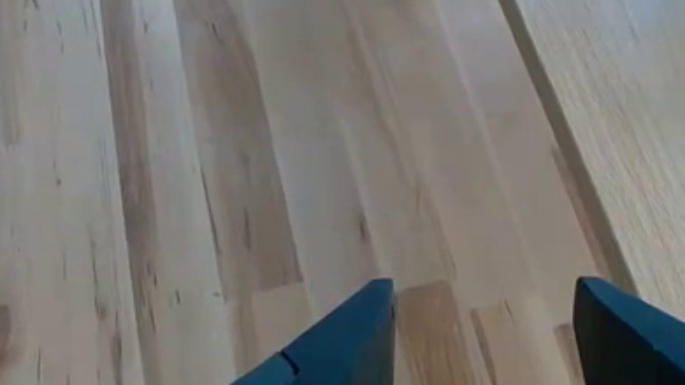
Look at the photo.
If you measured straight from the spot at pixel [352, 181] to the spot at pixel [141, 192] with a ruler, what would you get?
That's roughly 12.0 centimeters.
Where along the depth axis is the spot at pixel [352, 181], counting from the camera?
The camera is 35.6 centimeters from the spot at pixel [352, 181].
Using depth, how far is the spot at pixel [76, 162] from the spot at pixel [418, 378]?
Roughly 23.0 centimeters.
Between the spot at pixel [371, 363] and the spot at pixel [108, 333], what's the distance?
I get 26.9 centimeters.
